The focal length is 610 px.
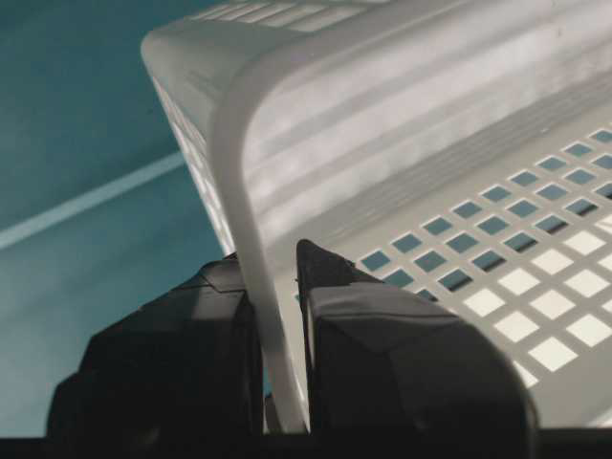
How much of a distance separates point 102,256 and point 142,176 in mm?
86

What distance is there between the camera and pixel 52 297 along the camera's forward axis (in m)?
0.559

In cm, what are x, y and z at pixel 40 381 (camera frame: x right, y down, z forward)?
(-24.3, 14.9, 57.4)

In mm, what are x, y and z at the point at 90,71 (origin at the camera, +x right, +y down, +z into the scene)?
(-174, -131, 512)

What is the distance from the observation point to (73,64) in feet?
1.659

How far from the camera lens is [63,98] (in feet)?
1.683

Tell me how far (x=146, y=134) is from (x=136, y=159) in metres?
0.025

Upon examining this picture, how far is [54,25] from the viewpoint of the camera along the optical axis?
1.604ft

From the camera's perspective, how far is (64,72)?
0.506 m

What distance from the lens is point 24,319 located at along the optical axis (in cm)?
55.3

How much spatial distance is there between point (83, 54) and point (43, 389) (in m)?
0.318

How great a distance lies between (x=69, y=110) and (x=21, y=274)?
0.155m

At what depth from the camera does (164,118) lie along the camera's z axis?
548mm

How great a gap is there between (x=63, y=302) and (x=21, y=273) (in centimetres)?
4.7

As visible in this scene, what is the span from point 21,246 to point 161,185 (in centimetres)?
13.5

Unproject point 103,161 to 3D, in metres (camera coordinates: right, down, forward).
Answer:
(-0.172, -0.058, 0.542)

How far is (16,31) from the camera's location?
0.480 meters

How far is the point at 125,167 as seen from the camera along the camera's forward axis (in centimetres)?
55.1
